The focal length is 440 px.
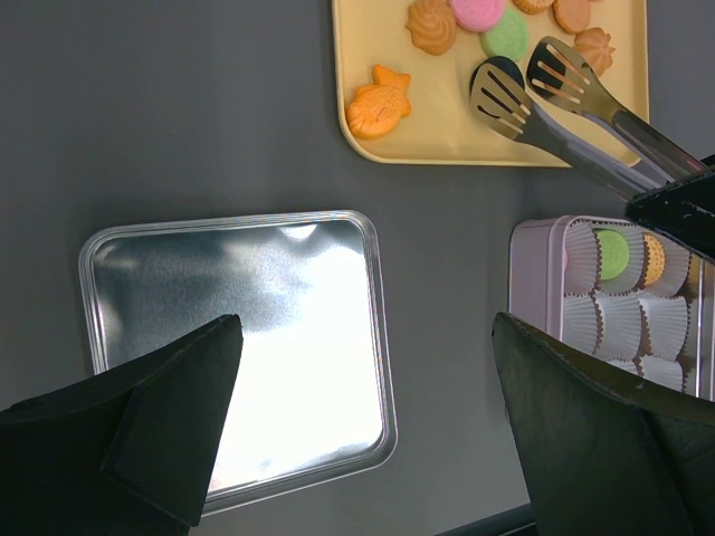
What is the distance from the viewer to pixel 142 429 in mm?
85

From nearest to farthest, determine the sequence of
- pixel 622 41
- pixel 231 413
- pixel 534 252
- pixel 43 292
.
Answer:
pixel 43 292 → pixel 231 413 → pixel 534 252 → pixel 622 41

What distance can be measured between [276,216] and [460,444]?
0.772 feet

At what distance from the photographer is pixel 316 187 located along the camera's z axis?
30.5 cm

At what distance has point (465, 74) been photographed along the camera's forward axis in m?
0.34

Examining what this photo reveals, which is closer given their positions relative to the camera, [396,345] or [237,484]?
[237,484]

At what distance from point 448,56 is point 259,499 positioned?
1.158 ft

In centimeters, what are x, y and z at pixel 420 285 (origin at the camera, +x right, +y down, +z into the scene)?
(4.4, 1.3, 33.7)

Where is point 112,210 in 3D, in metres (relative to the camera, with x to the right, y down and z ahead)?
(-0.150, -0.035, 0.258)

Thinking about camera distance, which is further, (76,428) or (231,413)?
(231,413)

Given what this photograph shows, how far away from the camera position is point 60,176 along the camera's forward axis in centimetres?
24.8

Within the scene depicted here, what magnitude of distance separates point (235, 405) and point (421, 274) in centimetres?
16.4

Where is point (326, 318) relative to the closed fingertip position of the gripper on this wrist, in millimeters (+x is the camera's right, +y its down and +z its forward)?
(-27, 16, 159)

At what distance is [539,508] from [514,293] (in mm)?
268

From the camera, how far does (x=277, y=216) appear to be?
0.29m

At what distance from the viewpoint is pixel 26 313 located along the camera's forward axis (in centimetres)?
24.4

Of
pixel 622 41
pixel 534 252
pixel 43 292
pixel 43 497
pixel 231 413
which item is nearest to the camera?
pixel 43 497

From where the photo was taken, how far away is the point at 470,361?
0.36 metres

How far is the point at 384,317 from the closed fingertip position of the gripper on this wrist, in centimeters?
17.8

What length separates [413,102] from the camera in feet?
1.08

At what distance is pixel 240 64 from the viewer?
0.929ft

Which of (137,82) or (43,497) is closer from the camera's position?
(43,497)

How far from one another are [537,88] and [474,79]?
0.160 feet

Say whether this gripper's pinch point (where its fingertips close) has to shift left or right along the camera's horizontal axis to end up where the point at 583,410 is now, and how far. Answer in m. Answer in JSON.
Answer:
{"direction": "right", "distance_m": 0.043}

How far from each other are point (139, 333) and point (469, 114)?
0.29m

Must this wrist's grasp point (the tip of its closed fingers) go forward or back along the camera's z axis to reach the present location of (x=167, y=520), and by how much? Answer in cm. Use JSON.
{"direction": "back", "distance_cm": 5.4}

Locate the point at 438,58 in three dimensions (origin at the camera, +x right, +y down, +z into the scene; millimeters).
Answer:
(58, -163, 335)
